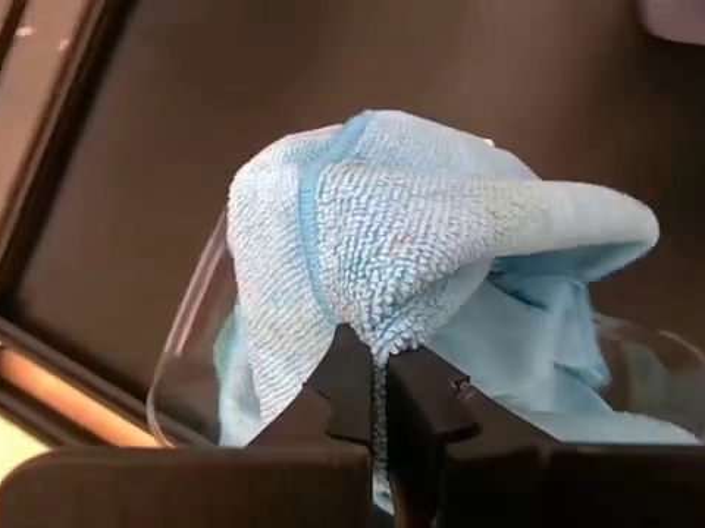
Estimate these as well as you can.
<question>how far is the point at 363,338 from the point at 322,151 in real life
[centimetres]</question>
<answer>5.6 cm</answer>
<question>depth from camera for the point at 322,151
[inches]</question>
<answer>5.0 in</answer>
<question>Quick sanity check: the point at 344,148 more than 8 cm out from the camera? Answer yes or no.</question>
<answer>yes</answer>
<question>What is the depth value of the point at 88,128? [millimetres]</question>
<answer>395 mm</answer>
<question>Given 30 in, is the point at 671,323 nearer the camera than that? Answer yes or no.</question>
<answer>yes</answer>
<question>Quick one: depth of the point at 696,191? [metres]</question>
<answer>0.317 m</answer>
